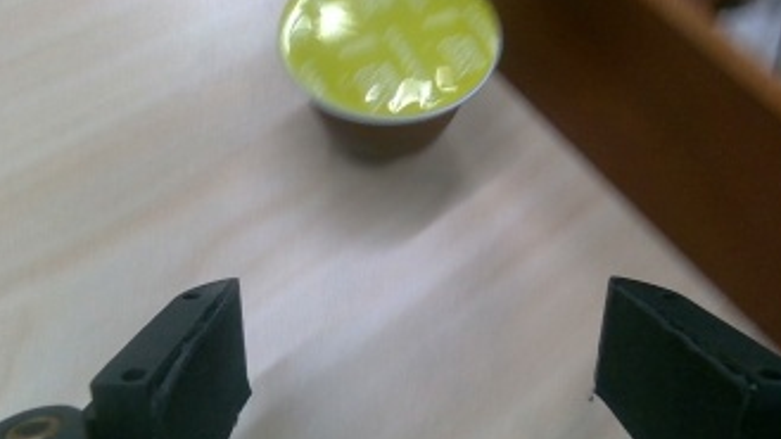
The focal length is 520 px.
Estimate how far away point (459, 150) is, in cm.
15.8
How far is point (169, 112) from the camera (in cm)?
15.7
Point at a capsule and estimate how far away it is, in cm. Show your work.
Pixel: (390, 53)
Edges: (290, 75), (490, 75)
Span in the image = 490 - 290 = 200 px
Actual span ≈ 4.8 cm
Distance from the camera = focal length * actual span / span in the image = 520 * 4.8 / 200 = 12.5 cm
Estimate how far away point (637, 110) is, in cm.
13.4
